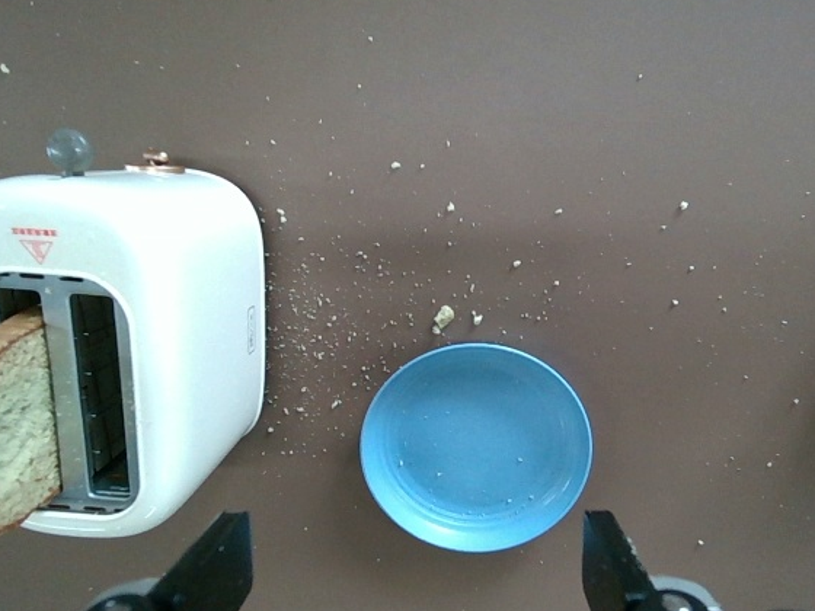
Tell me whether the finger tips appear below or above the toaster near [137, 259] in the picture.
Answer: The finger tips appear below the toaster near [137, 259] in the picture.
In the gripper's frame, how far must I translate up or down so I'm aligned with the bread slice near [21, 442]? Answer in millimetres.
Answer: The up/down move of the end effector in its own frame that lines it up with the bread slice near [21, 442] is 25mm down.
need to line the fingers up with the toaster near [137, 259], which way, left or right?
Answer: With the gripper as reference, the toaster near [137, 259] sits to the left.
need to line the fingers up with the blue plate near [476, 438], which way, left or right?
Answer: With the gripper as reference, the blue plate near [476, 438] sits to the right.
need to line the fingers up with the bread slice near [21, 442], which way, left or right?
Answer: With the gripper as reference, the bread slice near [21, 442] sits to the left.
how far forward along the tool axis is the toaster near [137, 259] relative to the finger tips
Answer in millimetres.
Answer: Along the tool axis, the toaster near [137, 259] sits beyond the tool tip by 148mm.
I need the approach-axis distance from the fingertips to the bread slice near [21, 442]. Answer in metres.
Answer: For the fingertips to be even with the bread slice near [21, 442], the arm must advance 0.146m.
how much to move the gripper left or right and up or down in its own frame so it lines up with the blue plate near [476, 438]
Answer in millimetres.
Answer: Aligning the claw with the blue plate near [476, 438] in the gripper frame takes 29mm right and 80mm down.
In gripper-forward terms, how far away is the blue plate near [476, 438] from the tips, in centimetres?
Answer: For the fingertips to be even with the blue plate near [476, 438], the arm must advance 32.8cm.
